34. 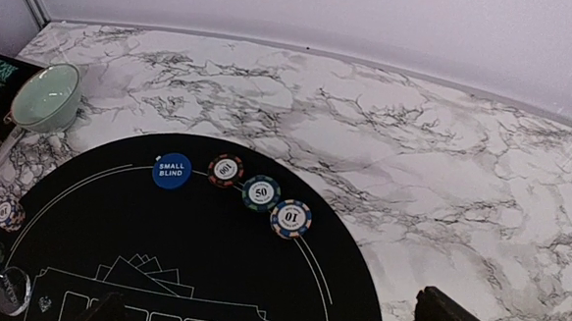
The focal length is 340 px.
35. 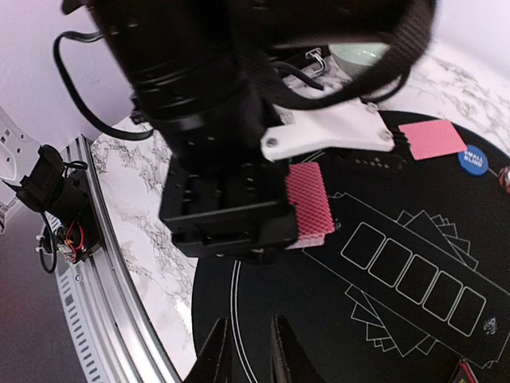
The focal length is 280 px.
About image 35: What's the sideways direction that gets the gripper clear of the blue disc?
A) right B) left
B
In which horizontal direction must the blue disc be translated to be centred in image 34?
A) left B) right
B
